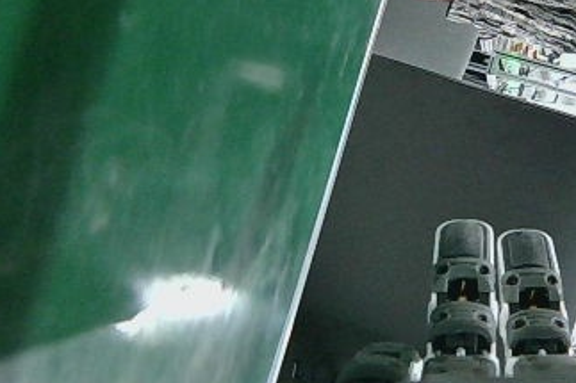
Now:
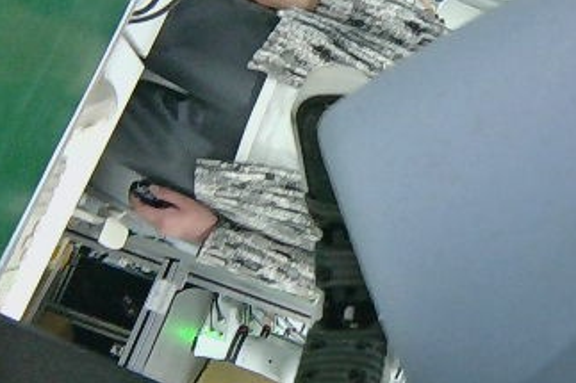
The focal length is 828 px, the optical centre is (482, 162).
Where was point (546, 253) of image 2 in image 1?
out of view
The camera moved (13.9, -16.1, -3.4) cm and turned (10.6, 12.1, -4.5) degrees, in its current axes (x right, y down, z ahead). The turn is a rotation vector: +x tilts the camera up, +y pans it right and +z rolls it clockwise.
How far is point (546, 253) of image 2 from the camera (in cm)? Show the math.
Same point in image 1: out of view, so can't triangulate
Depth ~ 9.8 cm
